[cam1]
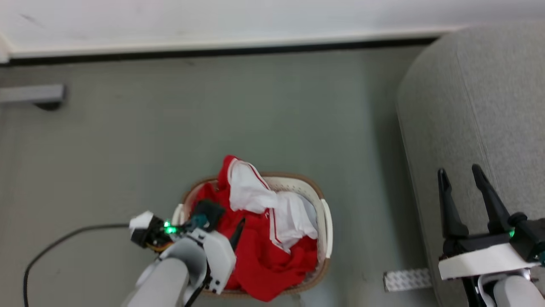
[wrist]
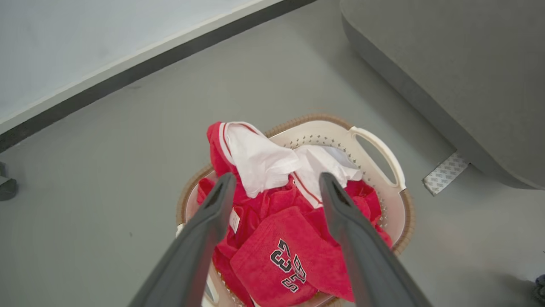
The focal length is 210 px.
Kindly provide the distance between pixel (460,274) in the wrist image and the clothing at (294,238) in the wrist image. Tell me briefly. Best guess: 37.4 cm.
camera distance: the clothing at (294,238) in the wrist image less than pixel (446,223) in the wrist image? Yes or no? Yes
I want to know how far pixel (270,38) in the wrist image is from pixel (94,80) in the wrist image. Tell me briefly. About 48.2 cm.
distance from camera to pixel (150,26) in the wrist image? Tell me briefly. Roughly 48.2 cm from the viewpoint.
